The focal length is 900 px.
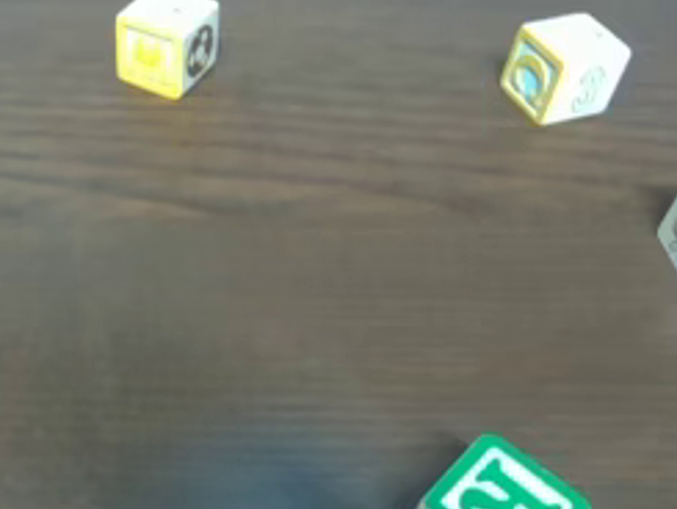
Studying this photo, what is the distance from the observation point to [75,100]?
347 millimetres

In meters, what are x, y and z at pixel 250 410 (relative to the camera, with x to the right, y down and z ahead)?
(-0.026, 0.045, 0.260)

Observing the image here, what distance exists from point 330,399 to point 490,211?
0.107 meters

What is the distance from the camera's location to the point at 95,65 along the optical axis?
365mm

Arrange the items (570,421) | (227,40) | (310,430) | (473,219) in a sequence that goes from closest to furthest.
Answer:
(310,430), (570,421), (473,219), (227,40)

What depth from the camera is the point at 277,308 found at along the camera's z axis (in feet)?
0.950

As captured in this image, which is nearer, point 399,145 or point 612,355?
point 612,355

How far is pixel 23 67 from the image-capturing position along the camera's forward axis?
357 millimetres

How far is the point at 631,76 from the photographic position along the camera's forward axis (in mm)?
415

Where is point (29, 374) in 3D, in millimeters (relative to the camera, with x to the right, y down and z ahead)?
(-91, 36, 254)

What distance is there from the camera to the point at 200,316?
282mm

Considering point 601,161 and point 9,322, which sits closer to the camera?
point 9,322

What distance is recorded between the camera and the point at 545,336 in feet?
0.991

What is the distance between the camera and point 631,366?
0.299 m

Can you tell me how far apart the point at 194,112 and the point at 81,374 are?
13.4cm

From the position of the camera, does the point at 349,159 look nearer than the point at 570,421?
No

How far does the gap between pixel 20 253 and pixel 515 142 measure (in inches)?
7.65

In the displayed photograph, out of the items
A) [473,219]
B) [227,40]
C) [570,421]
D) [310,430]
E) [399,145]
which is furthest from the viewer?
[227,40]

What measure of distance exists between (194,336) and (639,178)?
0.607 feet

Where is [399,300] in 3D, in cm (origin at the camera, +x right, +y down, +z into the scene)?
(1.8, 1.5, 30.2)

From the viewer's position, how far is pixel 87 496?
231 mm

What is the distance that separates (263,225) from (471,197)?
0.256 feet

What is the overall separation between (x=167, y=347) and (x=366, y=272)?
0.074 meters
